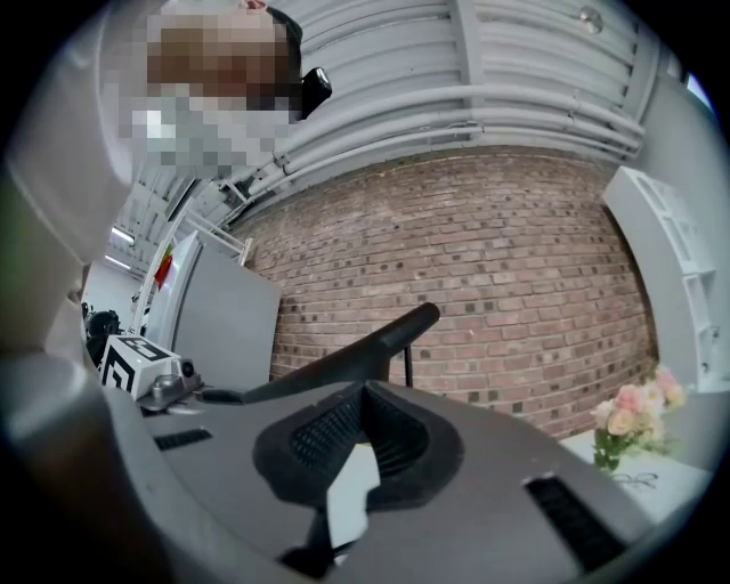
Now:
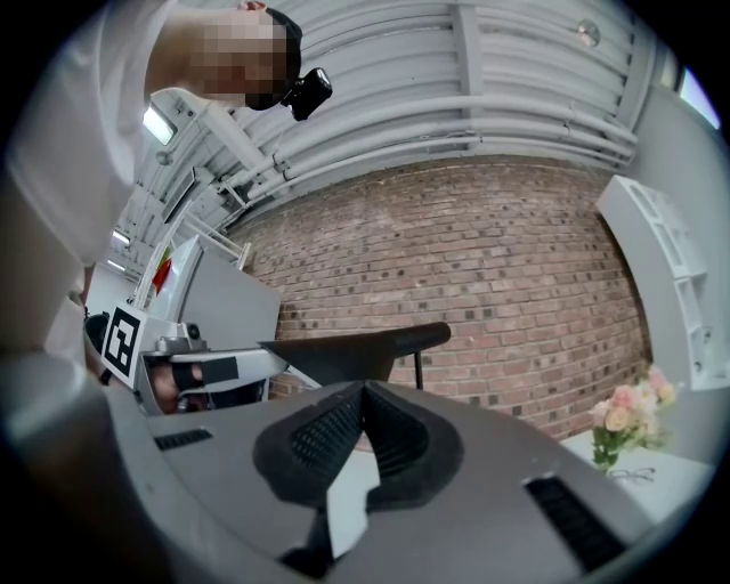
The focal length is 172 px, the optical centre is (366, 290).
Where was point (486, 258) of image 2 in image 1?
[488, 250]
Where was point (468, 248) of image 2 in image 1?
[469, 239]
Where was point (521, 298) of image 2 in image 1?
[524, 291]
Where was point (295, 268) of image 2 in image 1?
[295, 262]
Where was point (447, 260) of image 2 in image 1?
[447, 252]
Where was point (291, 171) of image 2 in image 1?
[291, 166]
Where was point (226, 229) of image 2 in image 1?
[228, 226]
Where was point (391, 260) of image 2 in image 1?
[390, 252]
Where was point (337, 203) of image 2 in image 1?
[337, 196]
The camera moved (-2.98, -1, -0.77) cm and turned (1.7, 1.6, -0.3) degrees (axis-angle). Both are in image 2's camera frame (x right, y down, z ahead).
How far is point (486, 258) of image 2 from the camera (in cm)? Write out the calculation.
In image 1: (488, 250)
Lens distortion: too large to triangulate
Depth ≈ 71.6 cm
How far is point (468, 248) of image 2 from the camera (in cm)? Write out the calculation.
In image 1: (469, 239)
Lens distortion: too large to triangulate
Depth ≈ 76.5 cm
